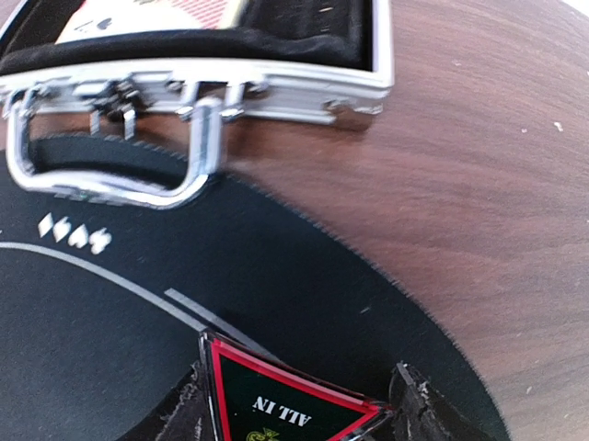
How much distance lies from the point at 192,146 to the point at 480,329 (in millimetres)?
124

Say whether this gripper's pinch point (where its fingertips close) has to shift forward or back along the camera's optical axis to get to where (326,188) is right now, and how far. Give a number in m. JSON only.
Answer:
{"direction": "forward", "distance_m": 0.021}

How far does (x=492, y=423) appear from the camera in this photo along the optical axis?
90 mm

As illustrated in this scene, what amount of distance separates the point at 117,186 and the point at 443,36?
0.555 ft

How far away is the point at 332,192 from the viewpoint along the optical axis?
113 mm

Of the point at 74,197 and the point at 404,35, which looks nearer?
the point at 74,197

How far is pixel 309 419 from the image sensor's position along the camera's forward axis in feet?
0.273

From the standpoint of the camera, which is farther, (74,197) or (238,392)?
(74,197)

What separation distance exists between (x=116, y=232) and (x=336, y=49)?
0.101 meters

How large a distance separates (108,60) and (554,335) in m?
0.215

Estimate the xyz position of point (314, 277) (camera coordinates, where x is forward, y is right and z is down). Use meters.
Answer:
(0.103, 0.005, 0.020)

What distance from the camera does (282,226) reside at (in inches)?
4.20

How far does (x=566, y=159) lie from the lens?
12.1 centimetres

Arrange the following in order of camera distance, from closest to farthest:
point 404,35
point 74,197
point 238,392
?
point 238,392
point 74,197
point 404,35

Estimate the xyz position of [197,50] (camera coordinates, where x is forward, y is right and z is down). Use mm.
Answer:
(86, -32, -54)

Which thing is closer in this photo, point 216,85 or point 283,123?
point 216,85

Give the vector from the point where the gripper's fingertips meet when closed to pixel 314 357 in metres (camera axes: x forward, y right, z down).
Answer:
(0.005, 0.003, -0.008)

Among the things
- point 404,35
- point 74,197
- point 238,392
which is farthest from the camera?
point 404,35

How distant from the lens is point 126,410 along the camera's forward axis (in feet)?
0.294

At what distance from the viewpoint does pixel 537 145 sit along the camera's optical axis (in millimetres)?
122

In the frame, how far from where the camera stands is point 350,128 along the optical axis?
0.383 ft

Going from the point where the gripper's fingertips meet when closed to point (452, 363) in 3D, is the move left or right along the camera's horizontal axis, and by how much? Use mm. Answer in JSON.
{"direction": "right", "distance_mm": 55}

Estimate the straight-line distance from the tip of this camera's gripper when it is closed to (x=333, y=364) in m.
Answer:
0.012

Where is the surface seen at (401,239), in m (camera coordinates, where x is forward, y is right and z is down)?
(0.110, 0.037, 0.008)

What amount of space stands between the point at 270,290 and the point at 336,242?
28mm

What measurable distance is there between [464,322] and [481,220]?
0.135ft

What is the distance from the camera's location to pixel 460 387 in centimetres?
9.4
